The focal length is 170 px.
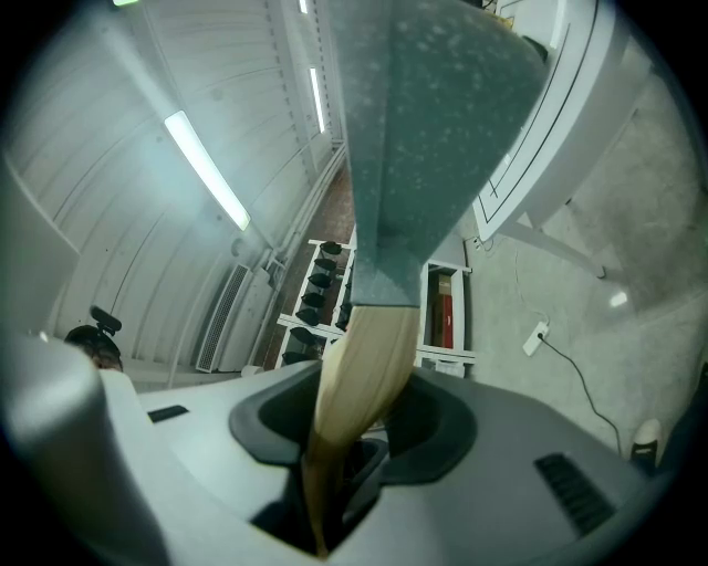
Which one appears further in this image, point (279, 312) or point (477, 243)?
point (279, 312)

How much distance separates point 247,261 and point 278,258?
0.451 m

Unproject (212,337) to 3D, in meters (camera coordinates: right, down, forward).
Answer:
(-1.497, 0.608, 1.402)

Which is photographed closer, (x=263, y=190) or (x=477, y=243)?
(x=477, y=243)

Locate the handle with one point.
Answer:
[360, 376]

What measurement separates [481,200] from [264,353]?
2.564 metres

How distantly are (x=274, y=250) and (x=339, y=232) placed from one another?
113.5 cm

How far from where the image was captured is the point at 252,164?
1.664m

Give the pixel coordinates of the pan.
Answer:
(433, 121)

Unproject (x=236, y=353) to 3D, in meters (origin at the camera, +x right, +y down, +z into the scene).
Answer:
(-1.414, 0.873, 1.659)

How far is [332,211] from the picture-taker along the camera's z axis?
3094 mm

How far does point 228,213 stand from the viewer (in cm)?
121.5

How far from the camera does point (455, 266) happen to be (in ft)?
5.703

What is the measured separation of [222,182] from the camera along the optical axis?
41.69 inches

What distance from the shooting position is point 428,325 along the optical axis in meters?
1.868

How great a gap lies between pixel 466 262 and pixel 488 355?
1146mm

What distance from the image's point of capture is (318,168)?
3347 millimetres

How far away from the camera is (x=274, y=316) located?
2.212m

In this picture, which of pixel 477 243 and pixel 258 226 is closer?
pixel 477 243
